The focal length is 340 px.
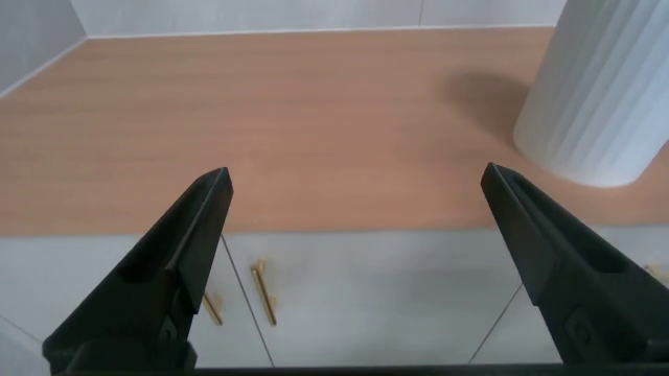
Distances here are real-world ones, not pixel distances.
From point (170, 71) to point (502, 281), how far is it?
2.224 ft

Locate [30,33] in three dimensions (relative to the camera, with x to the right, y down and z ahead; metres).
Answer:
(-0.599, -0.312, 0.676)

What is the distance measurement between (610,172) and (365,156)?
0.271 meters

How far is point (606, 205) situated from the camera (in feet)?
1.216

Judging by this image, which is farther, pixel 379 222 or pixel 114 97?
pixel 114 97

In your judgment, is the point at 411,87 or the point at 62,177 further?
the point at 411,87

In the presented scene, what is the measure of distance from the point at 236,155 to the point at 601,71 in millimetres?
405

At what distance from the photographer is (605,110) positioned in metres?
0.325

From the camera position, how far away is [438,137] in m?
0.467

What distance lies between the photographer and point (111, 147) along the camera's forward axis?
47.7 cm

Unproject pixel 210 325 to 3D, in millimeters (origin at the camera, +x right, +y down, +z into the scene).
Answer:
(-195, 216, 545)

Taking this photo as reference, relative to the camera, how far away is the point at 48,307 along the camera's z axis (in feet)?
1.612

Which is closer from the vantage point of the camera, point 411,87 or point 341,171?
point 341,171

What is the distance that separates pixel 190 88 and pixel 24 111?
26.9cm

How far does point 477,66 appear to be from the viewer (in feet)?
2.076

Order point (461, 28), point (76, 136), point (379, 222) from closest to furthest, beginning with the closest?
point (379, 222) < point (76, 136) < point (461, 28)

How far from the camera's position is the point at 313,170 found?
425mm

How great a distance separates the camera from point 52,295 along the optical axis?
1.524ft

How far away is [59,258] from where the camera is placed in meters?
0.396

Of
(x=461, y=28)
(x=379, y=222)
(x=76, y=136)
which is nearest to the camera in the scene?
(x=379, y=222)

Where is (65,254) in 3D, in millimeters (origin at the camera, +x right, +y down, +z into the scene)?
(-307, 73, 390)

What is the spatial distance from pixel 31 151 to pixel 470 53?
2.500 ft

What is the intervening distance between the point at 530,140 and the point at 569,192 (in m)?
0.073
